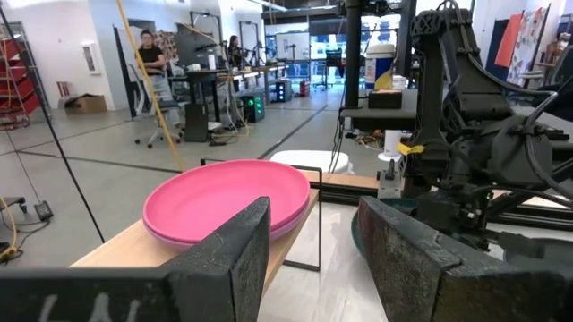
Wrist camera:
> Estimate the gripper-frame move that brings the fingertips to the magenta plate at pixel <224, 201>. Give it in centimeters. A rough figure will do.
Left by 10 centimeters, down by 13 centimeters and forward by 25 centimeters.
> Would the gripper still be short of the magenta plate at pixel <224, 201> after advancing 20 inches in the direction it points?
No.
